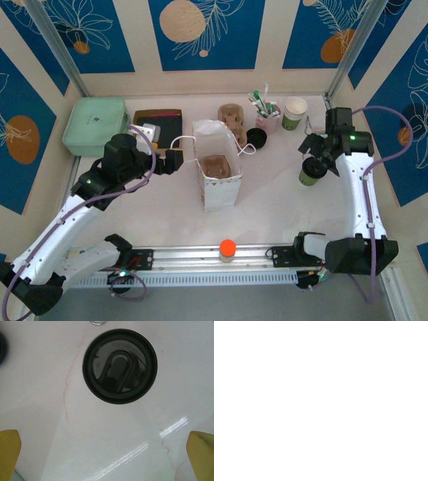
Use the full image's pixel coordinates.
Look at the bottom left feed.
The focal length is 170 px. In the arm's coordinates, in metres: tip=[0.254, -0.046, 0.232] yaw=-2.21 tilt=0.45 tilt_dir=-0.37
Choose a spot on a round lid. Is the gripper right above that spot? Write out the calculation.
Round lid: at (119, 366)
Where the gripper would land: (114, 404)
Error right in the image ~ 0.005 m
Error up in the image ~ 0.045 m
Image right, in the arm's axes = (cos(yaw), sin(yaw)) = (cos(-2.21), sin(-2.21)) = (-0.597, -0.803)
Image up, in the arm's axes = (-sin(yaw), cos(yaw)) = (0.803, -0.597)
Move = error right * image right + error up * image up = 0.005 * (-0.597, -0.803) + 0.045 * (0.803, -0.597) = (0.033, -0.031) m
Target = tip + move = (0.254, -0.046) + (0.033, -0.031) = (0.287, -0.077) m
Distance to move = sqrt(0.033**2 + (-0.031)**2) = 0.045 m
Lined up (within 0.02 m)? 0.045 >= 0.02, so no
